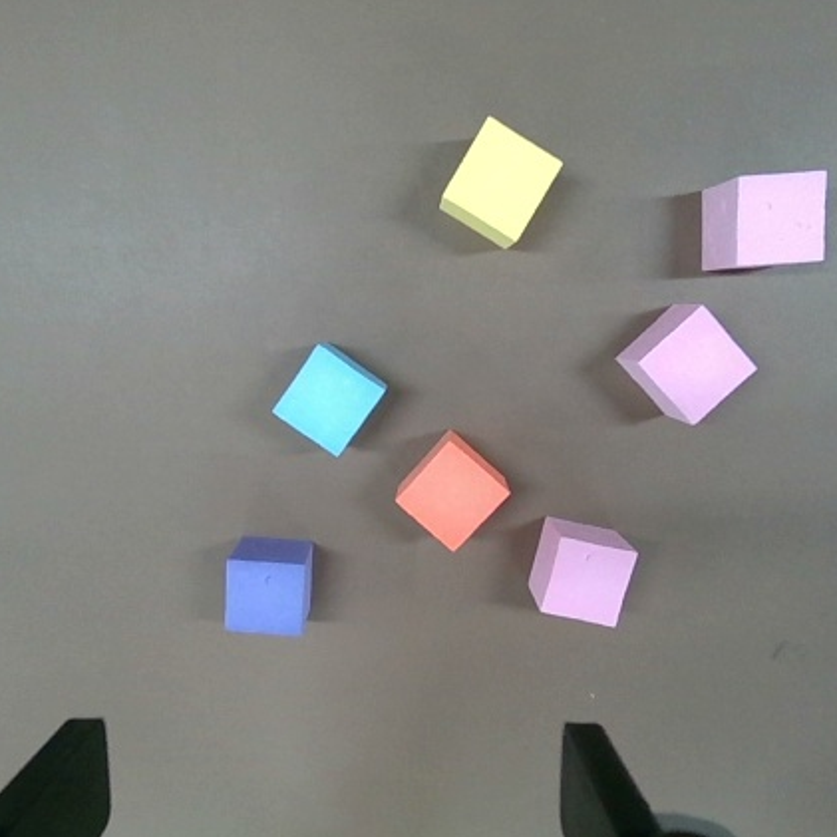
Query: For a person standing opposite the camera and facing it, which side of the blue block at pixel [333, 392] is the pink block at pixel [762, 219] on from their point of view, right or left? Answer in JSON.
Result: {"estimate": "left"}
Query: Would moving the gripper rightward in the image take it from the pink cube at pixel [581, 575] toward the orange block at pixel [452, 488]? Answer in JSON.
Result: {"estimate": "no"}
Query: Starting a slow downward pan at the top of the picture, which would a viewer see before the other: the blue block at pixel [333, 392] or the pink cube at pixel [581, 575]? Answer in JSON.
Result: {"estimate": "the blue block"}
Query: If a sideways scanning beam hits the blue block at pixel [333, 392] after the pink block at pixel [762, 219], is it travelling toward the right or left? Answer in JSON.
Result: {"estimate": "left"}
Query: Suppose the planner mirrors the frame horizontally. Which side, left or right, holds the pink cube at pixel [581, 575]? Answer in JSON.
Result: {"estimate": "left"}
